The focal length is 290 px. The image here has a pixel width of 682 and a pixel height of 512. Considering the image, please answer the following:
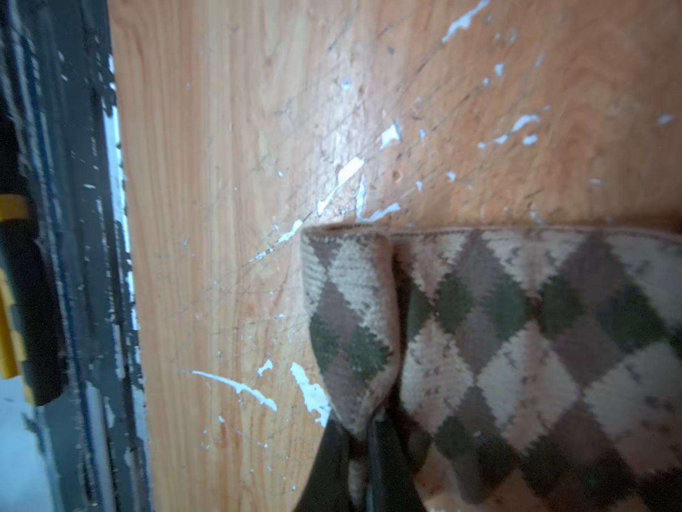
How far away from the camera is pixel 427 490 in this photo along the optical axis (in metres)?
0.10

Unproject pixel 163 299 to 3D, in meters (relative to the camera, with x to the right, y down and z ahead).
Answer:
(-0.085, 0.020, 0.146)

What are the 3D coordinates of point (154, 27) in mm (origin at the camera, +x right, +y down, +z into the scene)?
(-71, -83, 113)

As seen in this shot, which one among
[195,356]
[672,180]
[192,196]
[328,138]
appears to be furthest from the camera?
[195,356]

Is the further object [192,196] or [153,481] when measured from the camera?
[153,481]

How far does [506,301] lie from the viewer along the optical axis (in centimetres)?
7.4

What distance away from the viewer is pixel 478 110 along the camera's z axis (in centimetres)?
7.3

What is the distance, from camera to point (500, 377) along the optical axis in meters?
0.08

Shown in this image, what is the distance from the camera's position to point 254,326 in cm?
12.4

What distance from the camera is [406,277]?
8.5 cm

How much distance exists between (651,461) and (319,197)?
11.2 centimetres

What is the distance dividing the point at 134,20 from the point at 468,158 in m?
0.14

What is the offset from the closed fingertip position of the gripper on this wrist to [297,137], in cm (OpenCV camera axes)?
(-2.0, -8.6, 0.2)

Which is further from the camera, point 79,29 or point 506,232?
point 79,29

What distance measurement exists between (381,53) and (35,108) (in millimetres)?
189

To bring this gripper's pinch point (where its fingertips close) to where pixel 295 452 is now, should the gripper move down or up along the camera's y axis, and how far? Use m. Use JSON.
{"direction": "down", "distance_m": 0.033}

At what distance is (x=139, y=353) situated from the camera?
17.2 cm

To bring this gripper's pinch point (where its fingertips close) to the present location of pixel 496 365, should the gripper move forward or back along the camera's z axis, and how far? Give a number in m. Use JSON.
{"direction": "back", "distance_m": 0.018}

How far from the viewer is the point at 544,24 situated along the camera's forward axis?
0.208 feet

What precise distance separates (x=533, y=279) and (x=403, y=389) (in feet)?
0.15

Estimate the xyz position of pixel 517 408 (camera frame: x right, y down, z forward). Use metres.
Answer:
(0.049, 0.040, 0.078)

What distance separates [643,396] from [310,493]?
0.261 feet

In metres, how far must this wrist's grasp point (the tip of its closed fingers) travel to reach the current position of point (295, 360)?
0.03

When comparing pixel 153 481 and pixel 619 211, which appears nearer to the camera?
pixel 619 211

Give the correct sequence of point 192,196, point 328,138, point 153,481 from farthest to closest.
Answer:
point 153,481
point 192,196
point 328,138

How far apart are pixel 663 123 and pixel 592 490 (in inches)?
3.47

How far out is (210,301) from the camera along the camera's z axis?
0.435ft
